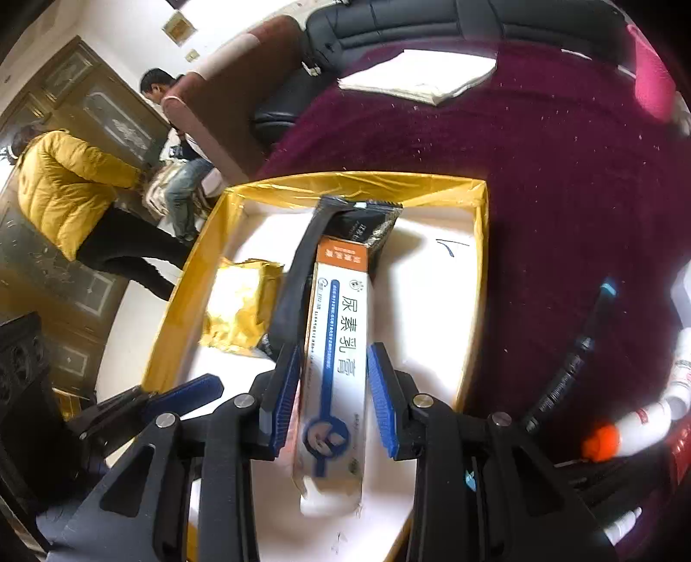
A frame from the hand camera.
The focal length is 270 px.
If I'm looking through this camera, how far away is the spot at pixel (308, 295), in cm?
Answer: 14.9 cm
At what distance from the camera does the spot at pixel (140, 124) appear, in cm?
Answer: 189.5 cm
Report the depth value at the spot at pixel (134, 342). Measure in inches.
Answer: 63.8 in
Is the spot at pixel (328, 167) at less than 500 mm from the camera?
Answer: yes
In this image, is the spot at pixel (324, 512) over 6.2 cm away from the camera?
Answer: yes
